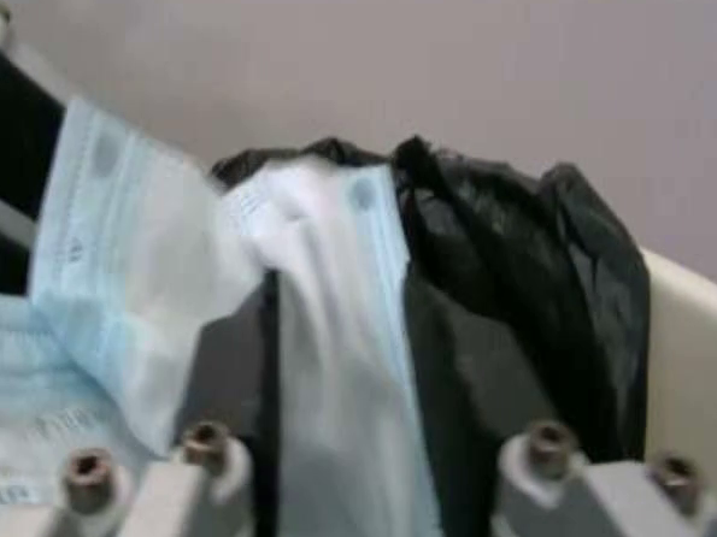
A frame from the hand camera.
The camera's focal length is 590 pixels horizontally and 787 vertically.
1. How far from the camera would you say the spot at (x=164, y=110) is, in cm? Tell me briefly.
The depth is 52.6cm.
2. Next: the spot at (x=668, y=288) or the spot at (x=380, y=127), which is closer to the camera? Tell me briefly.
The nearer one is the spot at (x=668, y=288).
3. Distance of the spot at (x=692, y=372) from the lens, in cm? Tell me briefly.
It's 17.5cm away.
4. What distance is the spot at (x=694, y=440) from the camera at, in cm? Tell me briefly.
Roughly 17.6cm.
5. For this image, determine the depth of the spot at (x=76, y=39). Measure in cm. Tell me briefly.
It's 47.5cm away.
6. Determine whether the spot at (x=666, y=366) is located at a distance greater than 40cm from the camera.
No.
